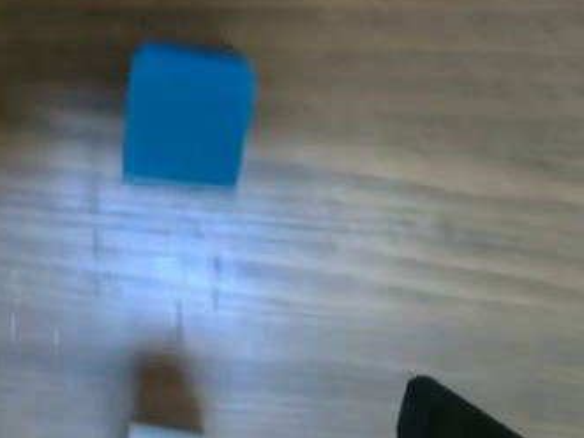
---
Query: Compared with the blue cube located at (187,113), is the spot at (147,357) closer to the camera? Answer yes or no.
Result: No
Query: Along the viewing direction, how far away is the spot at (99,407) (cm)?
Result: ~18.0cm
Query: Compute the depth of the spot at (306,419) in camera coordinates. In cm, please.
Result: ~19.5cm
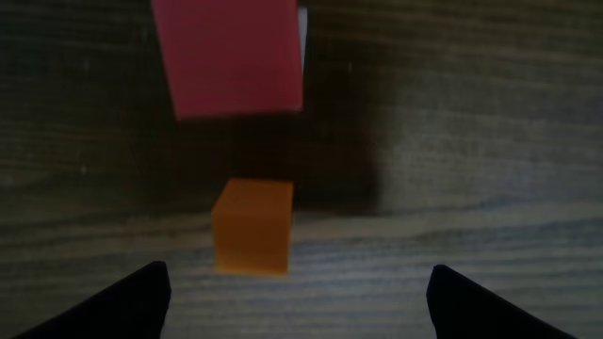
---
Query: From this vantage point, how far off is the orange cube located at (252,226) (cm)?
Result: ~10.0cm
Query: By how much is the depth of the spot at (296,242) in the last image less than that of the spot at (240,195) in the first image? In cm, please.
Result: 2.8cm
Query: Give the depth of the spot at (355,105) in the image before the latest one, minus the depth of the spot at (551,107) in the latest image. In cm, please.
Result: 5.2cm
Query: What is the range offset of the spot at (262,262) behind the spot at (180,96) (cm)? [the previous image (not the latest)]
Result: ~4.6cm
